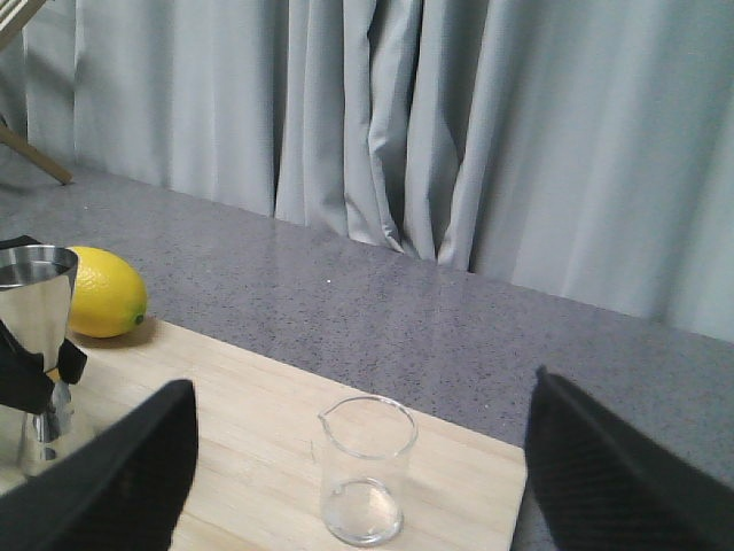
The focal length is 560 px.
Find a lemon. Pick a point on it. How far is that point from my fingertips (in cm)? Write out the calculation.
Where the fingertips would meet: at (374, 415), depth: about 11.7 cm
Lemon: at (110, 297), depth: about 40.8 cm
Ahead = object depth - fingertip depth = 40.8 - 11.7 = 29.1 cm
Right of the fingertips: about -18.9 cm
Down from the fingertips: about -0.7 cm
Distance = sqrt(ahead^2 + right^2 + down^2) = sqrt(29.1^2 + (-18.9)^2 + (-0.7)^2) = 34.7 cm
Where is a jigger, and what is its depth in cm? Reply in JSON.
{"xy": [37, 272], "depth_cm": 29.5}
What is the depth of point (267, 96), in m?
0.743
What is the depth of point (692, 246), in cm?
59.7
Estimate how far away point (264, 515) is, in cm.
30.2
